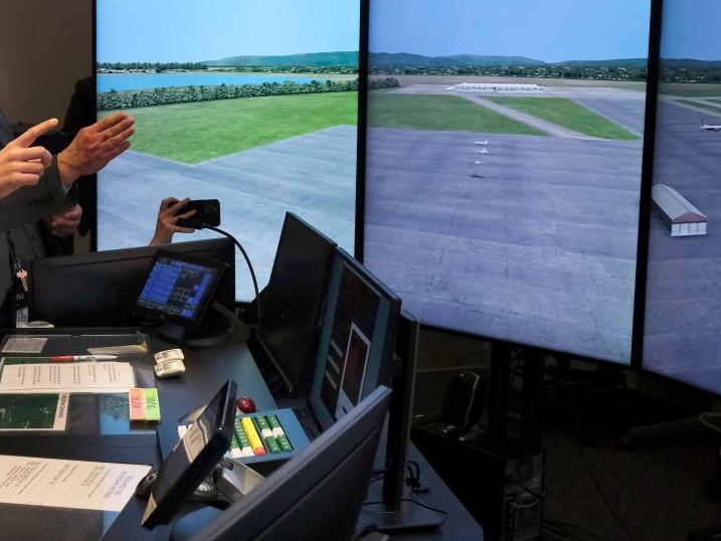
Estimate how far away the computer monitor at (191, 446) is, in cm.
142.1
